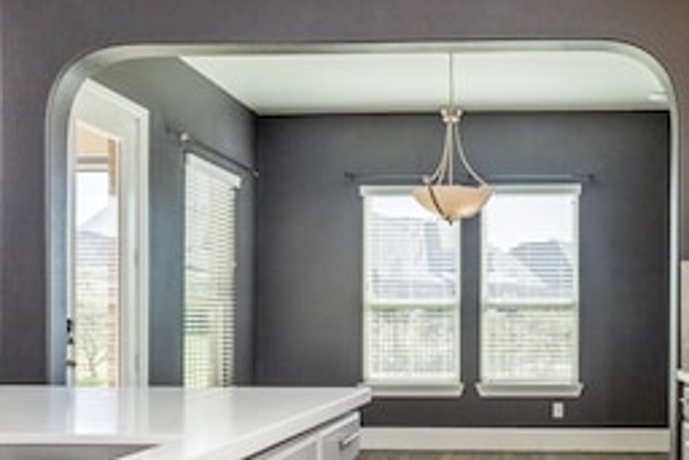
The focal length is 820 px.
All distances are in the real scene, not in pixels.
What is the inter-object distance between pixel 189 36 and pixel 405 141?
339 cm

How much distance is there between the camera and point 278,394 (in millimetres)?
2517

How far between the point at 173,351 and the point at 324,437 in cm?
384

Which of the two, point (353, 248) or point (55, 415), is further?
point (353, 248)

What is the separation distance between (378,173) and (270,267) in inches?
49.2

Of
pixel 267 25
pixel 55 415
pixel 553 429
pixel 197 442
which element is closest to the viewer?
pixel 197 442

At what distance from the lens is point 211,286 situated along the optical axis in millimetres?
6608

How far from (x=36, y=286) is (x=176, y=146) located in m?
2.09

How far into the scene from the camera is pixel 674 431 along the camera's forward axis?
135 inches

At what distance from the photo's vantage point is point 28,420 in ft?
6.49

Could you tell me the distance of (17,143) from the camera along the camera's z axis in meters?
4.24

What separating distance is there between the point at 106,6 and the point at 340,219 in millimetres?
3443

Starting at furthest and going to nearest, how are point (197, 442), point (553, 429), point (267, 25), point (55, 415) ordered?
point (553, 429)
point (267, 25)
point (55, 415)
point (197, 442)

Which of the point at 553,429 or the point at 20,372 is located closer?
the point at 20,372

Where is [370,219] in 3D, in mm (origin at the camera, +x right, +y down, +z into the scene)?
(257, -77, 7270)

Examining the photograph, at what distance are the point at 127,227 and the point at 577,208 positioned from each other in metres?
3.50

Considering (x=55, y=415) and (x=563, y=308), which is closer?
(x=55, y=415)

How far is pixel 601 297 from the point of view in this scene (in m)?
6.67

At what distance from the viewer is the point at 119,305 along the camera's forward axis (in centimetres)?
540

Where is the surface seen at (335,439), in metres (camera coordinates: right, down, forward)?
(-0.02, 0.59, 2.30)

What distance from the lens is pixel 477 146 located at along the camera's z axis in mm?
7042

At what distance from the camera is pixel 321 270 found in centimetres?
737

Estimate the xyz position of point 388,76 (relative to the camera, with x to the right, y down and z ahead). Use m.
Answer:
(0.36, -1.09, 6.18)
